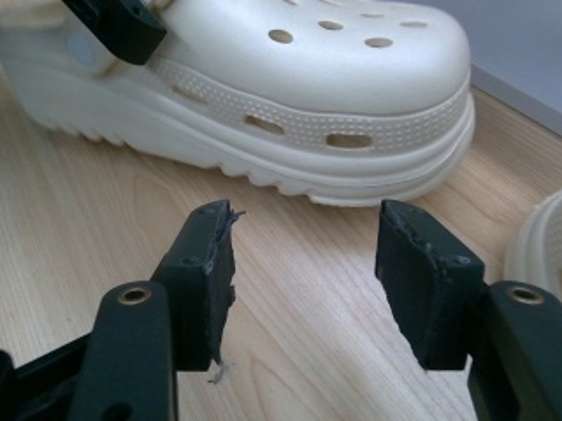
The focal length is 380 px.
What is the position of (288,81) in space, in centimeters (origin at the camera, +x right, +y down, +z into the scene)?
(0.3, -4.8, 14.2)

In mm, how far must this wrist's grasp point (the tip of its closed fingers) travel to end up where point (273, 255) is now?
76

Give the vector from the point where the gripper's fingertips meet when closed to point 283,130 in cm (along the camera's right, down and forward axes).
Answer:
(-0.6, -3.9, 4.4)

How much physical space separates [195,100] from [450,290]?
0.133 m

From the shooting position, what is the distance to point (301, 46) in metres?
0.140

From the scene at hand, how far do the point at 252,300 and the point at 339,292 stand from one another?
0.132 feet

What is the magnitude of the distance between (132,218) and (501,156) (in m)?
0.198

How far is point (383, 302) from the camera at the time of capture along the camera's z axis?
0.167 metres

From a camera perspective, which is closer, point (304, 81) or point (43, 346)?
point (304, 81)

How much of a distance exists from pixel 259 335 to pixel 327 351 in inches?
1.18

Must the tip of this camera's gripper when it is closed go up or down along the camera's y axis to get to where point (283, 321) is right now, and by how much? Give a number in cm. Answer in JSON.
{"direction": "down", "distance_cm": 4.3}

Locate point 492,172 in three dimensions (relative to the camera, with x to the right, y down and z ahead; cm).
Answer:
(10.7, -1.9, 19.4)

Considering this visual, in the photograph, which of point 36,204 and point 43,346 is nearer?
point 43,346

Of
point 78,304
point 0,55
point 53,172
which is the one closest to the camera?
point 78,304

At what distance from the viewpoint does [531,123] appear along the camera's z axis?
8.15 inches

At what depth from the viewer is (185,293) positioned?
2.79 inches

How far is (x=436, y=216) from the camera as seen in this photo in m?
0.185

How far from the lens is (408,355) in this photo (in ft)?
0.507

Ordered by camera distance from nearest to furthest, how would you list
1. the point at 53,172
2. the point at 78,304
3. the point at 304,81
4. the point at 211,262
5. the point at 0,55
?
the point at 211,262
the point at 304,81
the point at 78,304
the point at 0,55
the point at 53,172

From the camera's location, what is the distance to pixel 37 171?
23.7cm

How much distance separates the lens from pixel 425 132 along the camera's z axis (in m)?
0.152

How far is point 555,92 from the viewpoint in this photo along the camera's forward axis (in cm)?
20.1

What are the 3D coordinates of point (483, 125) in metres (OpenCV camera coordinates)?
(0.111, -0.047, 0.210)

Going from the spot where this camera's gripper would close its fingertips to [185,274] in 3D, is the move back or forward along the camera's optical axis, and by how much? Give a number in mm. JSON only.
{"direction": "back", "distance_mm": 42}

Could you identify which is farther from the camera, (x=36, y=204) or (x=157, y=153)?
(x=36, y=204)

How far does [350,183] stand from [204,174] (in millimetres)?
91

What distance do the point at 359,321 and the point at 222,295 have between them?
0.323 feet
